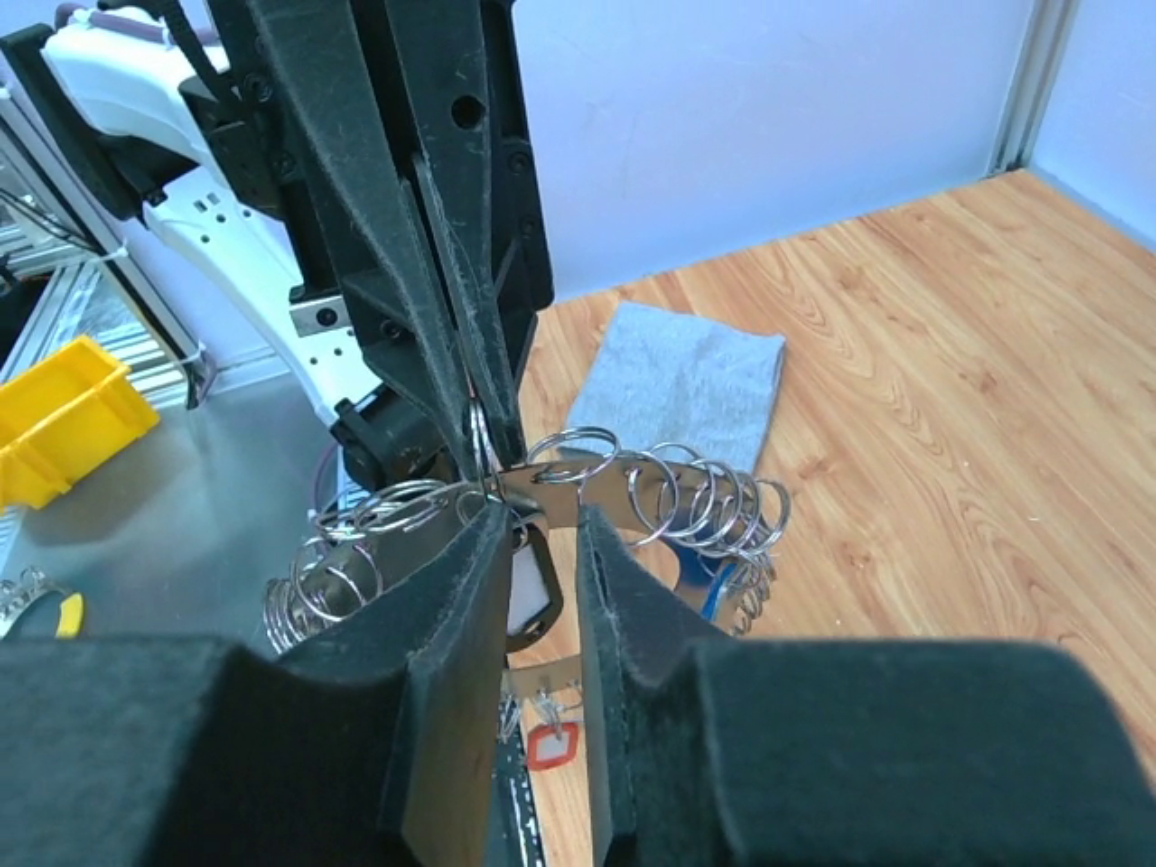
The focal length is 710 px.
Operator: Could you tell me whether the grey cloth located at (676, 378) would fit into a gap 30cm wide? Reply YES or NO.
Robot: YES
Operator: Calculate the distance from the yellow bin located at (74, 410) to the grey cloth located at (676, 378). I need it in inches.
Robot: Roughly 23.5in.
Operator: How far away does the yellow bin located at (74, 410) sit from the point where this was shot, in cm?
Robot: Around 69.7cm.
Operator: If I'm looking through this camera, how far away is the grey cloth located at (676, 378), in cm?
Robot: I'd say 65.1cm.
